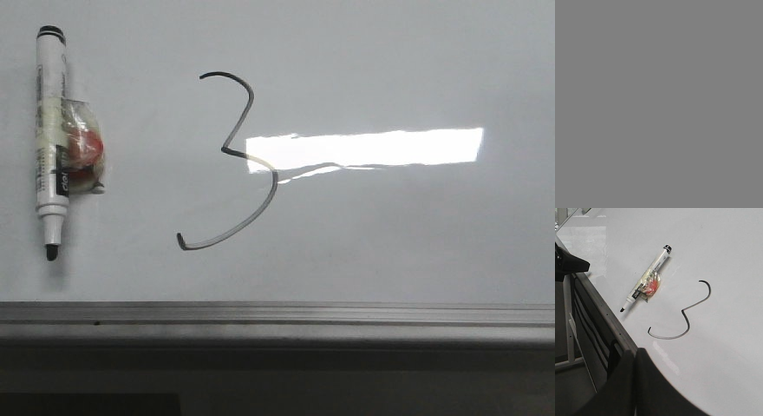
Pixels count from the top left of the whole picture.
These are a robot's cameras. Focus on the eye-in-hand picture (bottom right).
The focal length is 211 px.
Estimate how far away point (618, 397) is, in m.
0.069
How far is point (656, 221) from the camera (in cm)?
45.9
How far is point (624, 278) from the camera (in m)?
0.425
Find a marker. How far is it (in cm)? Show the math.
Location: (658, 261)
Endpoints: (621, 311), (669, 246)
Size in the image = sqrt((669 - 621)^2 + (311 - 246)^2) = 81 px
Actual size ≈ 13.6 cm
Depth = focal length * actual size / size in the image = 211 * 13.6 / 81 = 35.4 cm
